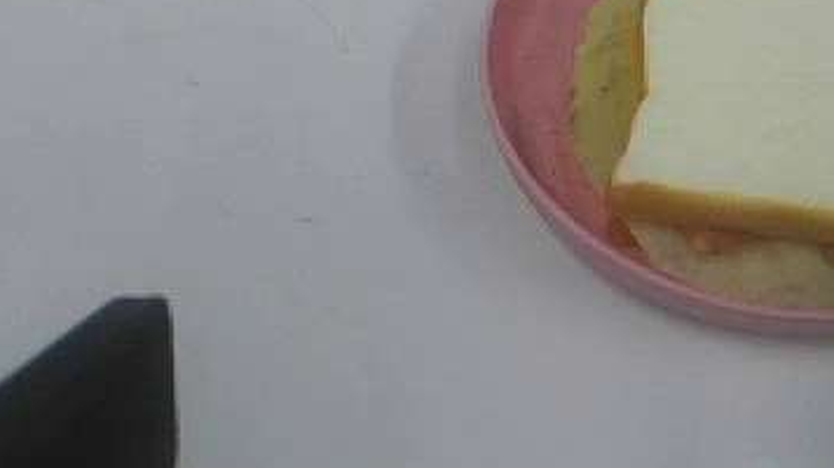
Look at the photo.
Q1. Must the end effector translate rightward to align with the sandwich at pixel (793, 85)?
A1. Yes.

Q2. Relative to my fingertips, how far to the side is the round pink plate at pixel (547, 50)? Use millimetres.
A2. Right: 18mm.

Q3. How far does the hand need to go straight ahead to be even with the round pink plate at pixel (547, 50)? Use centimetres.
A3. 31.9cm.

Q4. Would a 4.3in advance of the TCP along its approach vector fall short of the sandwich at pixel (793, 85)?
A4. Yes.

